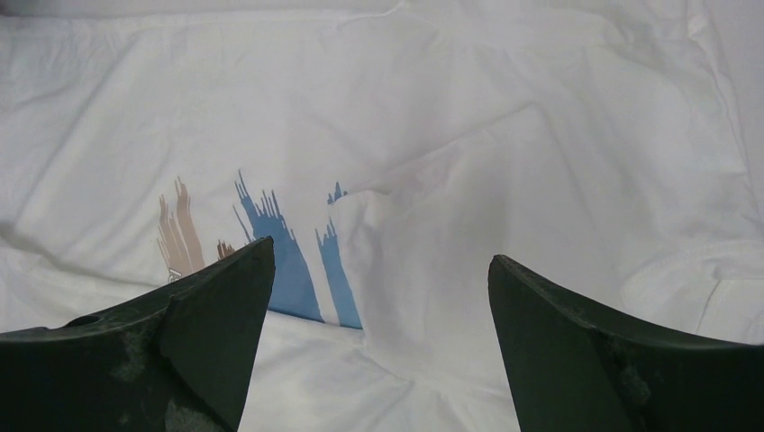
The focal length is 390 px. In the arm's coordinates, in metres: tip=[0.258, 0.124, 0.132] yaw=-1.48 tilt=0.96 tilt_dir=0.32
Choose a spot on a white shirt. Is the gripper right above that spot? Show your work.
White shirt: at (451, 135)
Spot straight below the gripper: (432, 249)
Gap right in the image ~ 0.014 m
Gap up in the image ~ 0.075 m
Image right, in the arm's axes = (cos(yaw), sin(yaw)) = (cos(-1.48), sin(-1.48)) = (0.091, -0.996)
Image up, in the arm's axes = (-sin(yaw), cos(yaw)) = (0.996, 0.091)
Move = gap right * image right + gap up * image up = 0.014 * (0.091, -0.996) + 0.075 * (0.996, 0.091) = (0.076, -0.007) m
New position = tip + move = (0.258, 0.124) + (0.076, -0.007) = (0.334, 0.117) m
Distance to move = sqrt(0.076**2 + (-0.007)**2) = 0.076 m
Lined up (within 0.02 m)? 0.076 >= 0.02, so no
